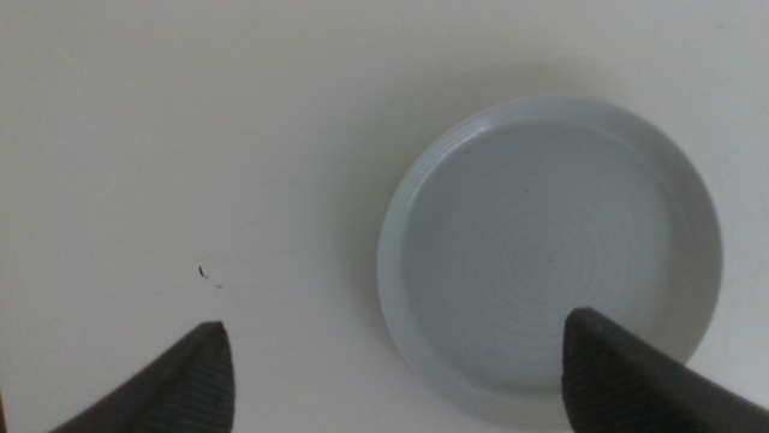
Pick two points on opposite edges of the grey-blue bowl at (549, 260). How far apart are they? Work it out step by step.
True size ≈ 17.6 cm
Edge pixels: (395, 341), (697, 173)
Apparent size = √((697 - 395)² + (341 - 173)²) = 346 px
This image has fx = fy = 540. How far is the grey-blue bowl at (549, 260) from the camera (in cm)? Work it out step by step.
Depth = focal length · true size / apparent size = 540 · 17.6 / 346 = 27.5 cm
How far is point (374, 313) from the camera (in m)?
0.300
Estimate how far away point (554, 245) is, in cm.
28.5
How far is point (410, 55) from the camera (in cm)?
29.9
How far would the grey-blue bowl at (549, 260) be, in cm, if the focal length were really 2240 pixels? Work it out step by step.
Depth = focal length · true size / apparent size = 2240 · 17.6 / 346 = 113.9 cm
